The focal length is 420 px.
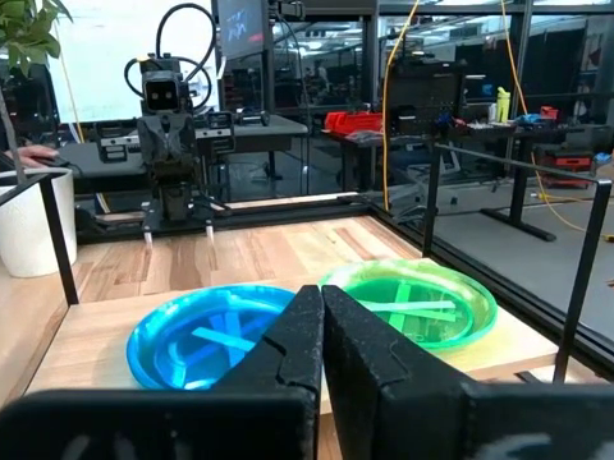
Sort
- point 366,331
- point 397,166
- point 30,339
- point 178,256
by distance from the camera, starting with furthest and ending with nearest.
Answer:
point 397,166, point 178,256, point 30,339, point 366,331

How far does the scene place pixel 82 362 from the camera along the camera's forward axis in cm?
32.3

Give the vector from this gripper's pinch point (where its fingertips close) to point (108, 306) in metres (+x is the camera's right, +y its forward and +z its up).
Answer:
(-0.204, 0.295, -0.058)

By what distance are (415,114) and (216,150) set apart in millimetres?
1971

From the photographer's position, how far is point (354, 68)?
11.631ft

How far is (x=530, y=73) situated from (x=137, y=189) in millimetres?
4390

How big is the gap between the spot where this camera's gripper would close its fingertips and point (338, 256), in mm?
527

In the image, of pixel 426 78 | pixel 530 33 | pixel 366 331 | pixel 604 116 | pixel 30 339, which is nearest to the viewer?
pixel 366 331

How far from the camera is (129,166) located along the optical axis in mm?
995

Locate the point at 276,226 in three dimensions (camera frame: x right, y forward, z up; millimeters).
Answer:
(-57, 770, 6)

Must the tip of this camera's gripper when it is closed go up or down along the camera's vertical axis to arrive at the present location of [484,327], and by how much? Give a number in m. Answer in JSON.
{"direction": "down", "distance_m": 0.060}

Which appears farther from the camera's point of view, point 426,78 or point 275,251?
point 426,78

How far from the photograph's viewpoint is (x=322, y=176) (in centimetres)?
397.8

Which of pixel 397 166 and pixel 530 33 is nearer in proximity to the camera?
pixel 397 166

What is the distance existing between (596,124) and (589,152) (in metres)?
0.403

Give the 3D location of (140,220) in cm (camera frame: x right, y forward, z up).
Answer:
(-31.3, 76.1, 1.8)

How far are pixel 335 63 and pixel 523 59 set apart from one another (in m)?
1.967

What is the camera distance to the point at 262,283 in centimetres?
54.2

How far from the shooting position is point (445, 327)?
0.363 meters

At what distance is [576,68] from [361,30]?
2.424 meters

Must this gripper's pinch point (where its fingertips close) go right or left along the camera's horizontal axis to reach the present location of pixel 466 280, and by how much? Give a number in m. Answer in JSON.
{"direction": "right", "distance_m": 0.146}

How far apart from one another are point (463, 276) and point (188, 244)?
449mm

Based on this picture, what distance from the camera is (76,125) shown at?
252.1 centimetres

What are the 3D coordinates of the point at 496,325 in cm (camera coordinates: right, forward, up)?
(16.3, 36.8, -8.2)

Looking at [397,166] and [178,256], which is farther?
[397,166]

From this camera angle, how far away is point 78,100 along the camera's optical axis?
2.944 m

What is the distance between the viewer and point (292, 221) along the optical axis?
0.787 meters
